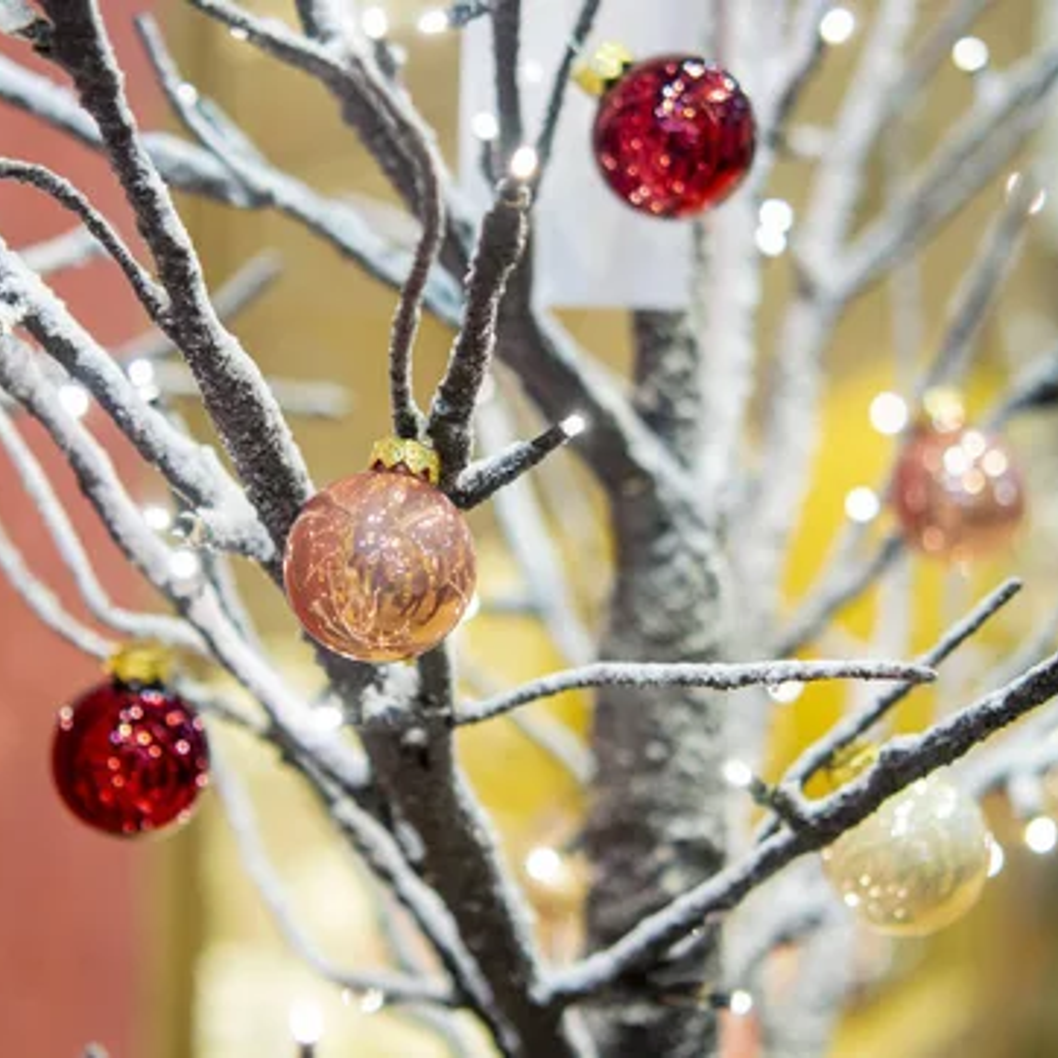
max dimension of the snow-covered branch at (694, 679): 3.9 inches
the small decorative bauble at (381, 559) grip opening: 1.6 inches
front-most of the red christmas bauble at (673, 135), the small decorative bauble at (381, 559): the small decorative bauble
real distance the small decorative bauble at (381, 559) to the white frosted ornament at (913, 860): 7.8 inches
farther of the snow-covered branch at (694, 679) and the white frosted ornament at (913, 860): the white frosted ornament
